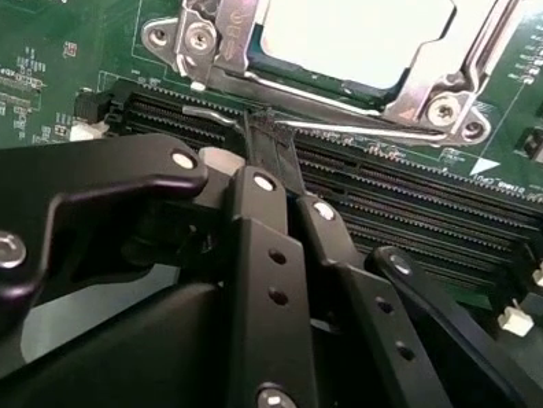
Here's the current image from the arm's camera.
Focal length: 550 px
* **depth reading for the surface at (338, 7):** 136 mm
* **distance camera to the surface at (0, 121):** 170 mm
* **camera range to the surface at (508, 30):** 140 mm
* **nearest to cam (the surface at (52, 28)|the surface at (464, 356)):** the surface at (464, 356)
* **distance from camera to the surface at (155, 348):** 75 mm
